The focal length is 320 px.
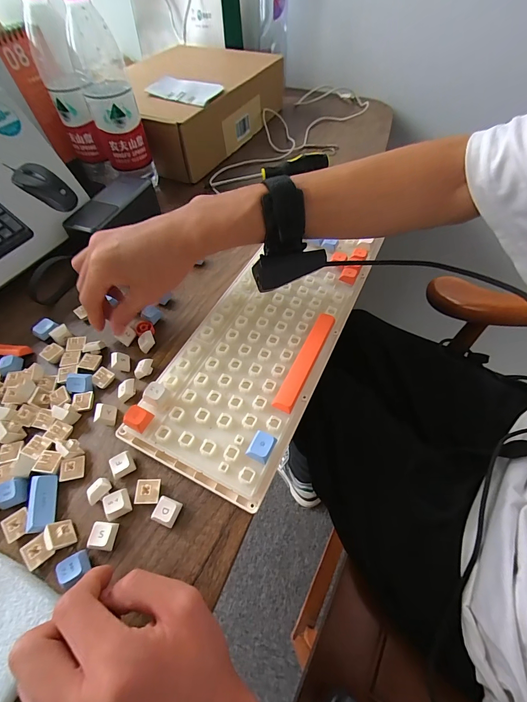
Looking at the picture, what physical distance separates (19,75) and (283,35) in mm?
581

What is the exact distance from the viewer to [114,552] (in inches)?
8.97

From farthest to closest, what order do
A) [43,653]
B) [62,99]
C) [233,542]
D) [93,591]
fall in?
[62,99] → [233,542] → [93,591] → [43,653]

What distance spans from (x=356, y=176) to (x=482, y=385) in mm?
376

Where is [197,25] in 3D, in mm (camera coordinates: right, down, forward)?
(-156, -760, 770)

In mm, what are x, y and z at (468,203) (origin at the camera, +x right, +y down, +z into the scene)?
(180, -129, 289)

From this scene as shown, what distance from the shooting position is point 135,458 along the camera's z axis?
0.267 m

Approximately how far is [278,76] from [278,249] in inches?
24.12

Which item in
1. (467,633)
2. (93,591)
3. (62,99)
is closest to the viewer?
(93,591)

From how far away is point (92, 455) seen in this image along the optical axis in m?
0.271

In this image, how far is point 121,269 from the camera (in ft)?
0.897

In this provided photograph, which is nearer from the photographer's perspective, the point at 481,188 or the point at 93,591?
the point at 93,591

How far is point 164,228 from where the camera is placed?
27.4 centimetres

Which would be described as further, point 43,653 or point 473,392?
point 473,392

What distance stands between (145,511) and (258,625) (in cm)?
75.9

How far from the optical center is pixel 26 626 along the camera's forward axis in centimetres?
18.7

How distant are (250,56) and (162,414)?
0.809 metres

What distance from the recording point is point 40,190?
38.9 cm

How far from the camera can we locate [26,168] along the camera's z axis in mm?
379

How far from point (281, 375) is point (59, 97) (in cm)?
50.2

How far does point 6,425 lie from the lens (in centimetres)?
27.0

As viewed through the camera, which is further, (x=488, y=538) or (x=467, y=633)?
(x=488, y=538)

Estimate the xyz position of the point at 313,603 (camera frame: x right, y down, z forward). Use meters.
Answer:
(0.111, 0.569, 0.697)
